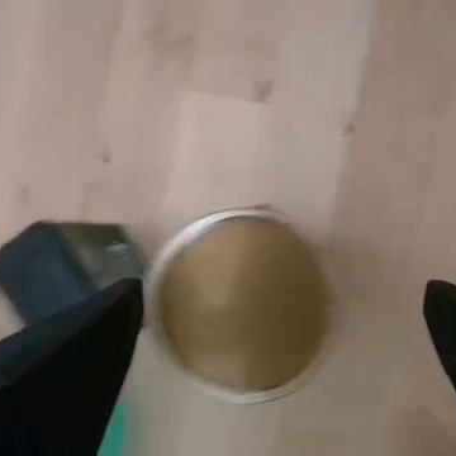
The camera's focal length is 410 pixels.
Q1. What's the planar correction from the current tool axis to the tan round jar near (243, 304)? Use cm.
A1. Aligning the claw with the tan round jar near (243, 304) in the gripper's frame takes 1 centimeter left and 1 centimeter down.

Q2. how far is the tan round jar near (243, 304) in front of gripper along the direction its pointing
Use cm.
A2. The gripper's remaining advance to be level with the tan round jar near (243, 304) is 1 centimeter.

Q3. For this frame, decide whether the end effector is aligned with the dark tin near (62, 259) to within 3.8 centimeters.
A3. no

Q4. How much further along its pointing direction must the tool tip go to reach the level of the dark tin near (62, 259)? Use cm.
A4. Moving straight along its axis, the tool tip reaches the level of the dark tin near (62, 259) after 4 centimeters.

